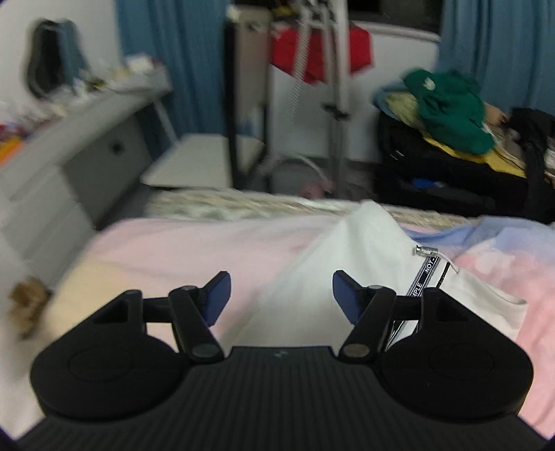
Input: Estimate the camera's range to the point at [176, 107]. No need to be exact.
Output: 155 cm
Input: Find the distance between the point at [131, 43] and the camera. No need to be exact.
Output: 128 cm
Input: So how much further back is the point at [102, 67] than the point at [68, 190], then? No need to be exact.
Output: 28 cm
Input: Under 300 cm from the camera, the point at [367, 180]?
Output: yes
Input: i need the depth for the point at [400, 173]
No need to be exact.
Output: 90 cm
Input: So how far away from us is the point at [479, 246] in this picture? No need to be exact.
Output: 25 cm
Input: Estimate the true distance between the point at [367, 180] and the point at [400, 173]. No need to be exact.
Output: 50 cm
